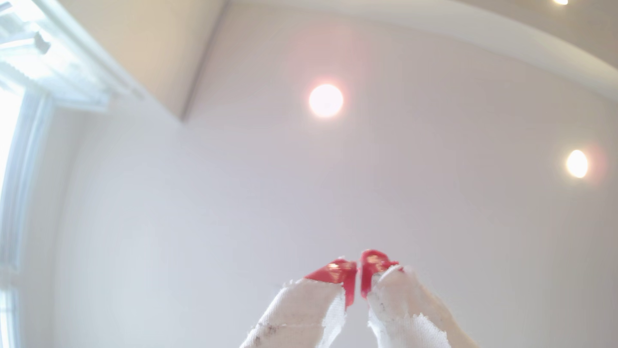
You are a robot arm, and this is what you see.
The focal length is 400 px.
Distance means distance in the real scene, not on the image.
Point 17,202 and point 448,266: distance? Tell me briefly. The distance of point 17,202 from point 448,266 is about 782 mm.
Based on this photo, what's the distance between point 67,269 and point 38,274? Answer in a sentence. Point 38,274 lies at a distance from point 67,269 of about 86 mm.
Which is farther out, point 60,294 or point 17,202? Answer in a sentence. Comparing point 60,294 with point 17,202, the object at greater depth is point 60,294.
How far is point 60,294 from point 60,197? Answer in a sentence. In the real scene, point 60,294 and point 60,197 are separated by 203 mm, point to point.
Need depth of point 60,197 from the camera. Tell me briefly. Point 60,197 lies at roughly 631 mm from the camera.
